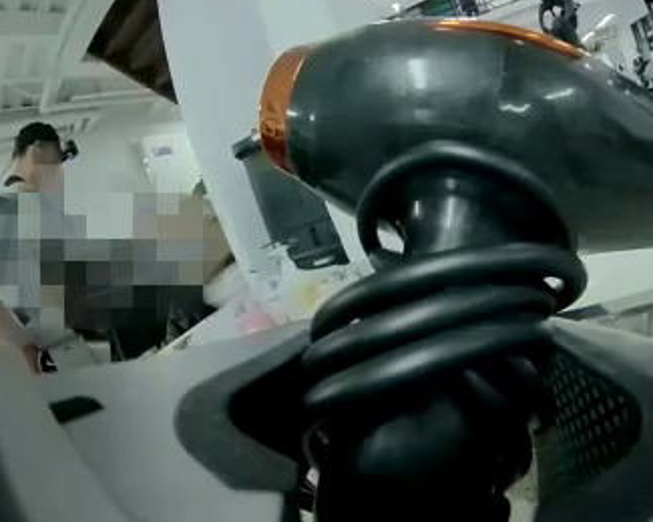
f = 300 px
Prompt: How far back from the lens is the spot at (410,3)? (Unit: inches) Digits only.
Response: 180.5

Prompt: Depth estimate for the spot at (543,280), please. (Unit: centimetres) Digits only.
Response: 7.7

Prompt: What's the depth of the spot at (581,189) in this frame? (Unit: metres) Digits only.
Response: 0.075

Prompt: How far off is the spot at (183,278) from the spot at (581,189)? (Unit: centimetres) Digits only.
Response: 185.3

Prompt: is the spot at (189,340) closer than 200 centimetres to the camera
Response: yes

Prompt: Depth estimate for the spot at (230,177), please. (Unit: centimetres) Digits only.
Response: 147.2

